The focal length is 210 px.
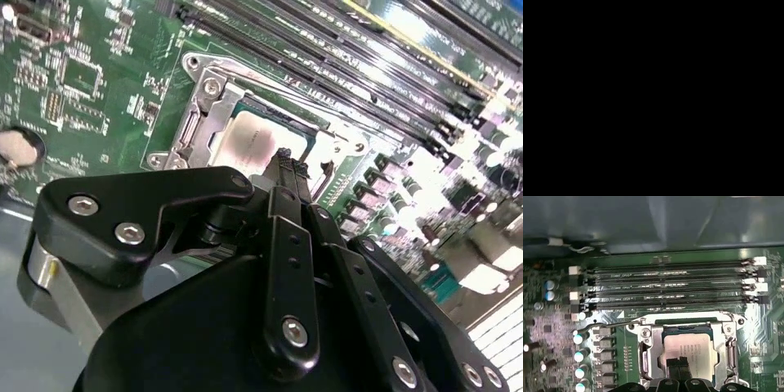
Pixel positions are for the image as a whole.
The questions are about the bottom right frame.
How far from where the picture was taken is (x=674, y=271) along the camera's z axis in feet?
0.588

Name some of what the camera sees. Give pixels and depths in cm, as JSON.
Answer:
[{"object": "socketed cpu", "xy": [701, 351], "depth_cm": 17.3}]

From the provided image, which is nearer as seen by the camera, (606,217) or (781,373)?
(606,217)

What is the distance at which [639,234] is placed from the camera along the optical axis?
0.137 meters

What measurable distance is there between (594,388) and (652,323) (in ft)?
0.250

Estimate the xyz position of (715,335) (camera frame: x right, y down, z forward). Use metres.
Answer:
(0.051, 0.034, 0.173)

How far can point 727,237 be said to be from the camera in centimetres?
14.7

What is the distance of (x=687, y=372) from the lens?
0.132 meters

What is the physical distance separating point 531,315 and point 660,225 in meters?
0.147

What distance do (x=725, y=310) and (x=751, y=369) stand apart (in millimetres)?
56

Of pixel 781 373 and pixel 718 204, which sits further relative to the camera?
pixel 781 373

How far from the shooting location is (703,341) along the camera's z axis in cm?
17.2

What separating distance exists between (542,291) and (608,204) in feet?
0.438

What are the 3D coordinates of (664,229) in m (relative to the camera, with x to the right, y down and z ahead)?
(0.007, -0.038, 0.124)

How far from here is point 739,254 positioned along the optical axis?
0.571ft

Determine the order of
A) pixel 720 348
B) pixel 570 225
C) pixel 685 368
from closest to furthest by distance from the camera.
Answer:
pixel 570 225
pixel 685 368
pixel 720 348

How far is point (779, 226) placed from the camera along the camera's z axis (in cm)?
12.1

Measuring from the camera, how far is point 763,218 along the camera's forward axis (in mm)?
105
